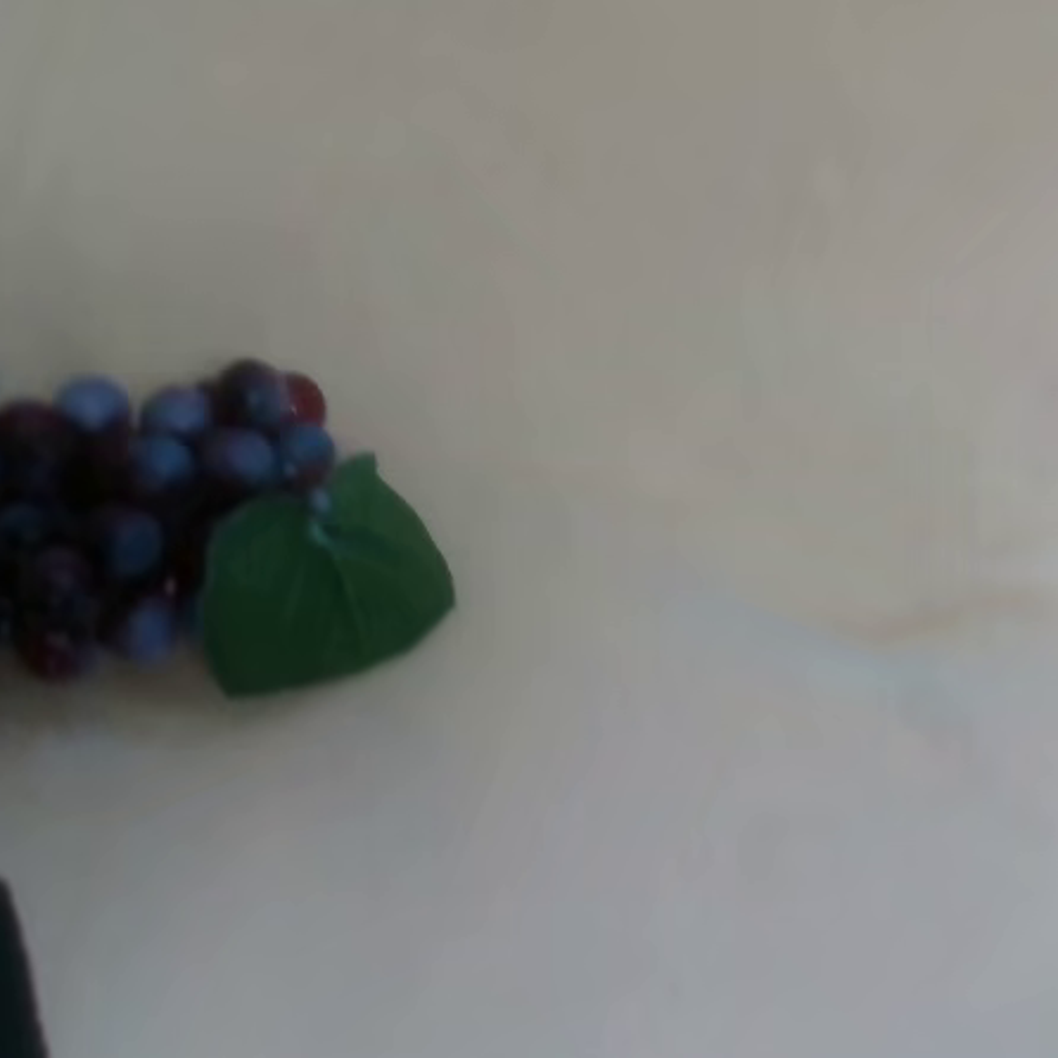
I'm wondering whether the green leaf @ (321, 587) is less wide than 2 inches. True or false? False
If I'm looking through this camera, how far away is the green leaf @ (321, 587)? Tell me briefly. The green leaf @ (321, 587) appears at a camera distance of 36.2 centimetres.
